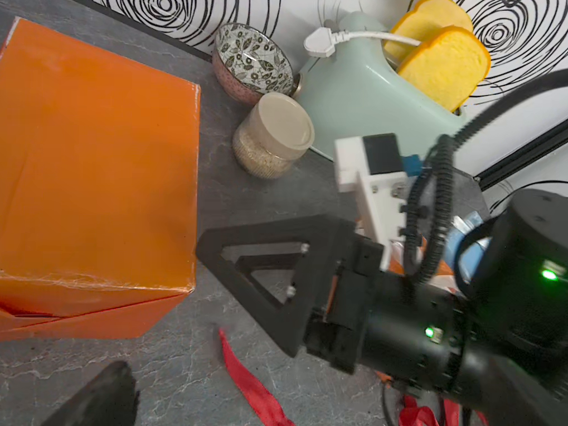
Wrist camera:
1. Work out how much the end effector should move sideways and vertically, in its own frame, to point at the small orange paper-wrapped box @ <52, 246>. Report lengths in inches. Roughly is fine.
left: 6 in and down: 2 in
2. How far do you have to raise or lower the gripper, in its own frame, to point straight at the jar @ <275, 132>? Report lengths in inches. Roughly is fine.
down: 3 in
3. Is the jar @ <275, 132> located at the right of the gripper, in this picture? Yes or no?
no
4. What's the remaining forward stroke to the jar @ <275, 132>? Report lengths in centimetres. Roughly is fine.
roughly 32 cm
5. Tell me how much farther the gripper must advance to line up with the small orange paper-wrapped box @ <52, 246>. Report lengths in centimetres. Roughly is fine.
roughly 10 cm
